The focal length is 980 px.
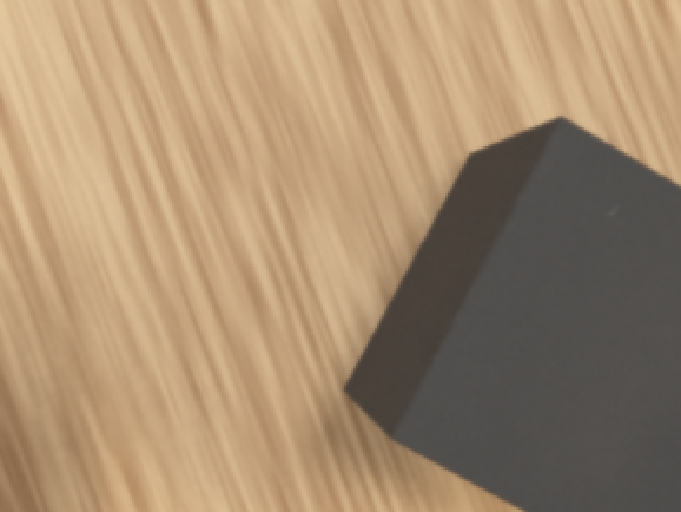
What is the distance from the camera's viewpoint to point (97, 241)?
0.479 ft

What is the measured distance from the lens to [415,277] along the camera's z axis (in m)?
0.142

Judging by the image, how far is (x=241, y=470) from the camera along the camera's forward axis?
0.149 meters

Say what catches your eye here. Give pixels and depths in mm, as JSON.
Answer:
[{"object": "cube", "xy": [602, 352], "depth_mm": 113}]

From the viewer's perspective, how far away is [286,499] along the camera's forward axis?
150mm
